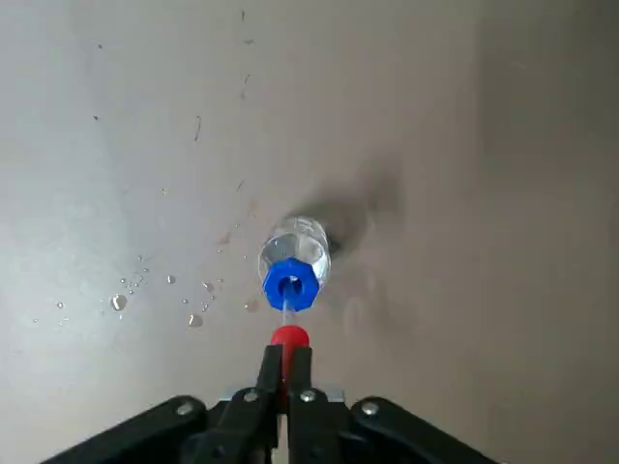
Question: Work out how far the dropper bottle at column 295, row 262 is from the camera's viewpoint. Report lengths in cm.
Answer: ~23.9 centimeters

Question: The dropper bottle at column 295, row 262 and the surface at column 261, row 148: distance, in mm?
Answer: ~126 millimeters

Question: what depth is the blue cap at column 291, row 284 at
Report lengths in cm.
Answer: ~24.3 centimeters

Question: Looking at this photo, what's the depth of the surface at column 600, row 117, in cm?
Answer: ~31.9 centimeters

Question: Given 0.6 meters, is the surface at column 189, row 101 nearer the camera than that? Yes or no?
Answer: Yes

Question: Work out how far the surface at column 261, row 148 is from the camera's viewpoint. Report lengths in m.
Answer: ~0.320 meters

